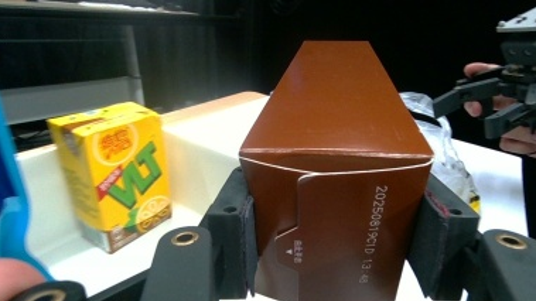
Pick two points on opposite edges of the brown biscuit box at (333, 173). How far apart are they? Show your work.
Physical span ≈ 4.8 cm
Endpoints: (241, 149), (421, 197)
Apparent span = √((421 - 241)² + (197 - 149)²) = 186 px
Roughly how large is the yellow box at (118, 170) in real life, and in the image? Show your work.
Physical span ≈ 10.8 cm
Endpoints: (100, 109), (138, 235)
Apparent span = √((138 - 100)² + (235 - 109)²) = 132 px
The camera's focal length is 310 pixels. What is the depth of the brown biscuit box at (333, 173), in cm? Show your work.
Distance from the camera = focal length × physical span / apparent span = 310 × 4.8 / 186 = 8.0 cm
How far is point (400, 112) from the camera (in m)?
0.098
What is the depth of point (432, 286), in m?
0.077
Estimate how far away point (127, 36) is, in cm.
153.3
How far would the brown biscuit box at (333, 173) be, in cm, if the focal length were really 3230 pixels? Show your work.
Distance from the camera = focal length × physical span / apparent span = 3230 × 4.8 / 186 = 83.4 cm
